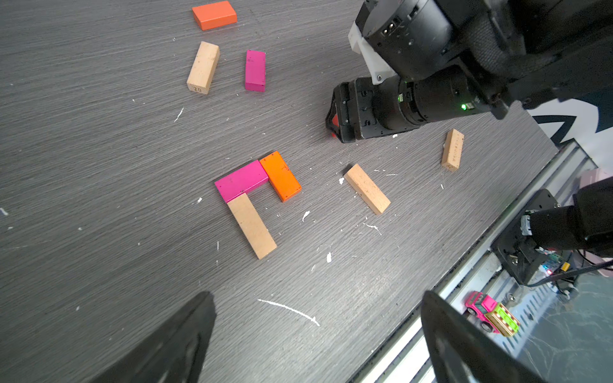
Operator: Compute the norm of the vector from the half-built letter at (246, 212) to point (320, 210).
Robot: around 3.9 inches
Operator: Please determine how far apart the magenta block at (241, 180) and point (401, 61) are.
Robot: around 8.1 inches
Operator: At what distance from the camera does the half-built letter at (246, 212) appear?
Robot: around 10.2 inches
Operator: Is it point (292, 228) or point (499, 286) that's closer to the camera?
Robot: point (292, 228)
